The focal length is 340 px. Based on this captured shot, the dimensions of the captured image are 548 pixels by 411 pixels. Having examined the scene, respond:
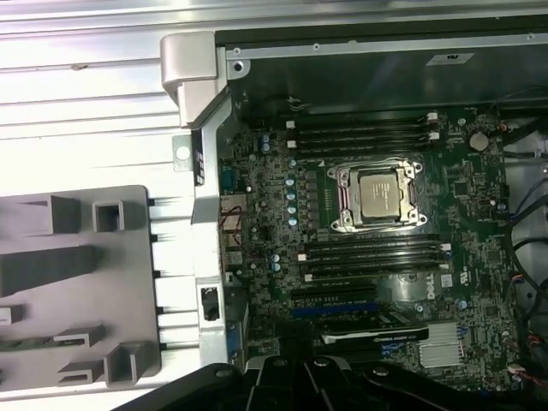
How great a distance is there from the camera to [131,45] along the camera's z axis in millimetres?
379

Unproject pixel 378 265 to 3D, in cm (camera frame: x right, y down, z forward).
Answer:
(11.1, 5.8, 35.6)

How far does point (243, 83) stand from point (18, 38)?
1.076 feet

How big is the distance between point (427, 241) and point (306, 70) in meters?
0.23

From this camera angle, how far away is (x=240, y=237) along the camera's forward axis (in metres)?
0.34

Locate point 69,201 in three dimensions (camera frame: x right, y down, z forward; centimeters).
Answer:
(-21.3, -0.9, 35.3)

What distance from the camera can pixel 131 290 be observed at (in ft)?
1.20

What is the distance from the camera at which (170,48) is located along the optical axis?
21.1 centimetres

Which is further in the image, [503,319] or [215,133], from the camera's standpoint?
[503,319]

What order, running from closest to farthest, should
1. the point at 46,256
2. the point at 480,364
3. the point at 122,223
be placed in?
the point at 46,256 < the point at 122,223 < the point at 480,364

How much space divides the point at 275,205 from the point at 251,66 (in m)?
0.17

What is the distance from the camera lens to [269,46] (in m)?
0.21

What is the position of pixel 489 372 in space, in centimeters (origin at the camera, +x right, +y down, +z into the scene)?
(23.0, 17.2, 35.6)

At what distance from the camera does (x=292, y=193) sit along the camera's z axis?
0.35m

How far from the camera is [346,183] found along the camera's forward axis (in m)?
0.36

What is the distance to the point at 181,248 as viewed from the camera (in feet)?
1.22

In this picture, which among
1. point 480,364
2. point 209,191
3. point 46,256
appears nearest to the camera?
point 209,191

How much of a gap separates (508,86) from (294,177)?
0.22 meters

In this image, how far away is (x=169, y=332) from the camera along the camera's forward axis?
0.37m

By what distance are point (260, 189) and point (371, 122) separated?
0.452 feet

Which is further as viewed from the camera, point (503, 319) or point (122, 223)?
point (503, 319)

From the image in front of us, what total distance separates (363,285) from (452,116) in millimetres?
206

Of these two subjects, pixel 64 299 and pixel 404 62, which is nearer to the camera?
pixel 404 62
